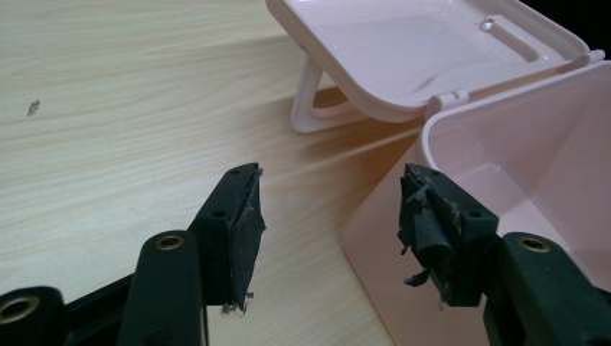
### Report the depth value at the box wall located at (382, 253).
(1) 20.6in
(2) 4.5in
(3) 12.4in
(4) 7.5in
4

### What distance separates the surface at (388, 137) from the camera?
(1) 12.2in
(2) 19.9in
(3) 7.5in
1

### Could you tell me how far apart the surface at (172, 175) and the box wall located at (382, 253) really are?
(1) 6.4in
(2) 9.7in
1

